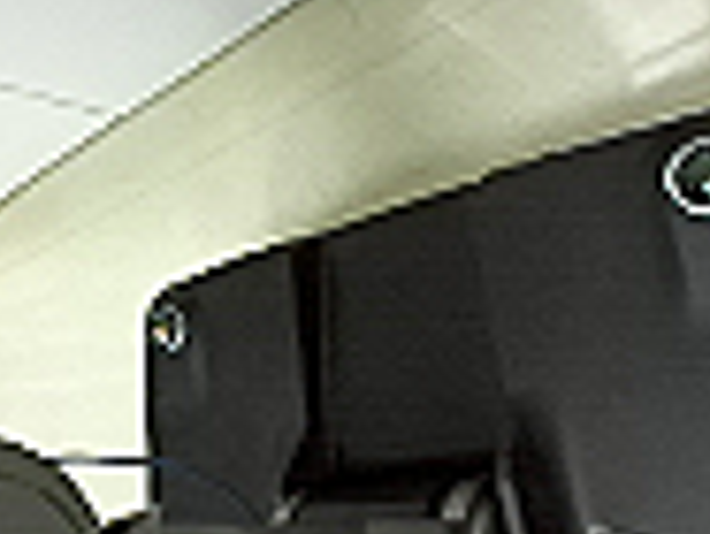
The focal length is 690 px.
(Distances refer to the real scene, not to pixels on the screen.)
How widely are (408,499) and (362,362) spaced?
0.180 metres

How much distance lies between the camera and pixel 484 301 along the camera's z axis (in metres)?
0.587

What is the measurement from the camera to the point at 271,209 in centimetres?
102.2

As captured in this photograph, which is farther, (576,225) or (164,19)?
(164,19)

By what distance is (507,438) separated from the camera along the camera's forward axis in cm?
53.7

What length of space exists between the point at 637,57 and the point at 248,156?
0.547 metres

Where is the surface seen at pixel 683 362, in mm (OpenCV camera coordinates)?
(215, 63, 485)

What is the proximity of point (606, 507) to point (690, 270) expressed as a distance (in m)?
0.169

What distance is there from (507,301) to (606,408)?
10.0cm

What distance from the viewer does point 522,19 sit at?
2.761ft

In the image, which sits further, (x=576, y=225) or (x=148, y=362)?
(x=148, y=362)

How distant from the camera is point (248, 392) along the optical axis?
68.9 cm

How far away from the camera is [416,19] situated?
0.909m

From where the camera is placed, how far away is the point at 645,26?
777mm

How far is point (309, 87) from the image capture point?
99.5cm

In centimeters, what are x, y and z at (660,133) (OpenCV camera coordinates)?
(21.0, -9.4, 50.2)

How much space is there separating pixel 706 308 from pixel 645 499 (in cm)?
13.3

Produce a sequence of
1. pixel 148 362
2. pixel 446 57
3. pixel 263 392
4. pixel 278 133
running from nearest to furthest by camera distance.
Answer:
1. pixel 263 392
2. pixel 148 362
3. pixel 446 57
4. pixel 278 133

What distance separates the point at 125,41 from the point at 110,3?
7.9 cm

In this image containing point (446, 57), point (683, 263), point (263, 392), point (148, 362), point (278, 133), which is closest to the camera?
point (683, 263)

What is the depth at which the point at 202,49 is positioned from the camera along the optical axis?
3.179 ft

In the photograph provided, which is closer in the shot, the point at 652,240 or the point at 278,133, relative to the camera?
the point at 652,240

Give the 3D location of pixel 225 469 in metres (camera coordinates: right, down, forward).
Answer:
(-0.132, 0.204, 0.691)
